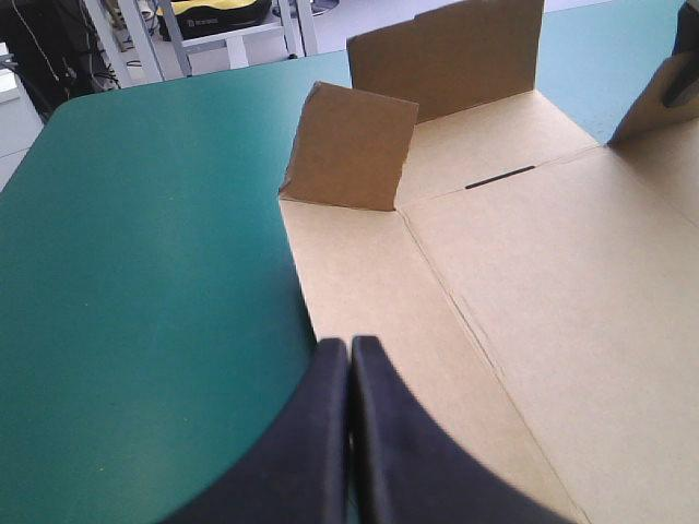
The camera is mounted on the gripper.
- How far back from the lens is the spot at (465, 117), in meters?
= 0.510
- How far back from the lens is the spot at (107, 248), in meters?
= 0.442
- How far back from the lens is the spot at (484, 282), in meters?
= 0.353
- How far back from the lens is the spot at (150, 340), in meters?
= 0.358
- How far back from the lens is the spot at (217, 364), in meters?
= 0.334
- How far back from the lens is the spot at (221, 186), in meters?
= 0.496
